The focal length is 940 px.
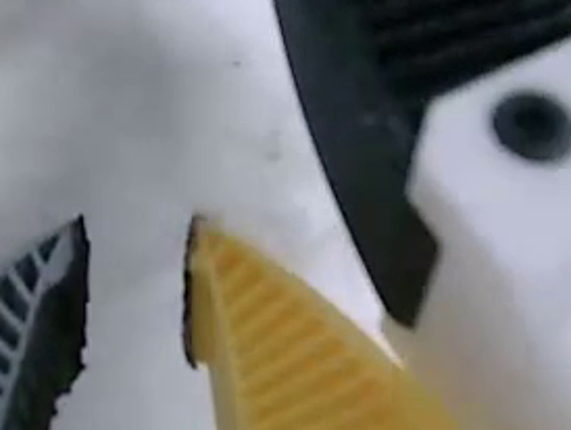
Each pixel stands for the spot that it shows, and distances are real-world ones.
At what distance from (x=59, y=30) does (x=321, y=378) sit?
81 mm

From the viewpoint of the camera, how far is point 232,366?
107mm

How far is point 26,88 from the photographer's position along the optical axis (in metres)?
0.151

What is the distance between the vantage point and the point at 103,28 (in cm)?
15.7

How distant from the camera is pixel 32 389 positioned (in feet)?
0.340

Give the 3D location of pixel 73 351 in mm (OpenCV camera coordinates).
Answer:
(-28, 18, 124)

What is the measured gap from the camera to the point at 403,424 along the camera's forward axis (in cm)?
9.8

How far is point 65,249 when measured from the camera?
0.403 feet

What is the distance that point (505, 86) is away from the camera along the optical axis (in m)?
0.070

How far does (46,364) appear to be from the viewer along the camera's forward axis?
110 mm

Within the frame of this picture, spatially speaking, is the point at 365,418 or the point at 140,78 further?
the point at 140,78

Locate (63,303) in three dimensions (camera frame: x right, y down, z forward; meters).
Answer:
(-0.028, 0.011, 0.119)

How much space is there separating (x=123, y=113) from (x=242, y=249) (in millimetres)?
44

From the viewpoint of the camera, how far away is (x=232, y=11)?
0.168 meters

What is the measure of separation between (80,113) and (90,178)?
0.011 metres

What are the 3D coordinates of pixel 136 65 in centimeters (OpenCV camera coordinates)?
(-2.6, -2.6, 16.0)

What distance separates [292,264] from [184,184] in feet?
0.085
